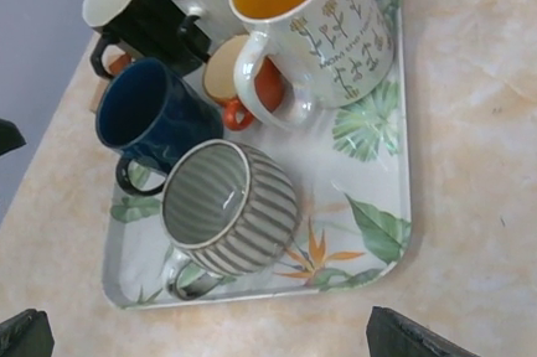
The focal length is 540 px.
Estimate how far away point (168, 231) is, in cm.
40.7
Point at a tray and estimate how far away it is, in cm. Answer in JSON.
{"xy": [340, 156], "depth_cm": 43.2}
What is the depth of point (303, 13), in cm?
34.6
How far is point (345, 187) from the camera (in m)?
0.421
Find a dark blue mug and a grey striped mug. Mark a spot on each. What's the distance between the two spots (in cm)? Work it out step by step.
Dark blue mug: at (158, 119), depth ~ 44.0 cm
Grey striped mug: at (208, 218), depth ~ 42.4 cm
Gap in the image plane ~ 9.2 cm
Depth gap = 44.0 - 42.4 = 1.6 cm
Straight-line distance = sqrt(gap in the image plane**2 + depth gap**2) = sqrt(9.2**2 + 1.6**2) = 9.3 cm
